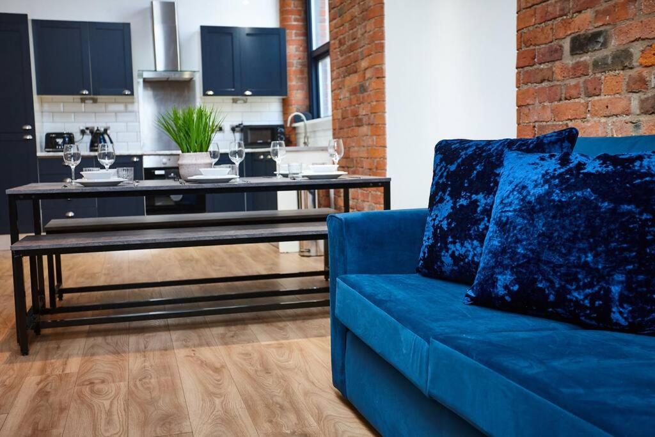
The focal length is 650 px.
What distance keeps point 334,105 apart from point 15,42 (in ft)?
9.79

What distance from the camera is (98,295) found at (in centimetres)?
394

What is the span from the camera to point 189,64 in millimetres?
6824

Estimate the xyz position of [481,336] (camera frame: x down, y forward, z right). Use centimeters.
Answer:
(26, 142, 34)

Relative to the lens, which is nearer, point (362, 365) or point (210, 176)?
point (362, 365)

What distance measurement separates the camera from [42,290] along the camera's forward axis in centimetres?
337

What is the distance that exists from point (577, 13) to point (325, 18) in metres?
4.35

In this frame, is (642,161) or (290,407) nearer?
(642,161)

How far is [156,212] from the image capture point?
6.35 metres

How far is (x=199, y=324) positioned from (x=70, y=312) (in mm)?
657

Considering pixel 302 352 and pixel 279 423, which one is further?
pixel 302 352

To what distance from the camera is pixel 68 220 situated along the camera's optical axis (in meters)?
3.58

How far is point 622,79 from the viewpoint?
7.84ft

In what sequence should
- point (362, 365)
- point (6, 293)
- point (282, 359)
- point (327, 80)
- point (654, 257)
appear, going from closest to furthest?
point (654, 257) < point (362, 365) < point (282, 359) < point (6, 293) < point (327, 80)

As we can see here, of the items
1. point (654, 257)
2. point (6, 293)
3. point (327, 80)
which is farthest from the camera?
point (327, 80)

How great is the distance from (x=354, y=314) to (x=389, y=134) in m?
2.63

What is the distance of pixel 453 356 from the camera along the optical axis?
4.44 ft

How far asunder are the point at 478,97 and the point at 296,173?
59.6 inches

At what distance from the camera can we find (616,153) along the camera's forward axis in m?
1.82

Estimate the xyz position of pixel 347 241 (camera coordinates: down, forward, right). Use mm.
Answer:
(76, 2137, 64)

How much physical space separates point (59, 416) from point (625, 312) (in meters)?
1.76

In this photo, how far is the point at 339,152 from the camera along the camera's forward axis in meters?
3.52

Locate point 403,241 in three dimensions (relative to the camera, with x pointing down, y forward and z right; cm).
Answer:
(8, 222, 26)
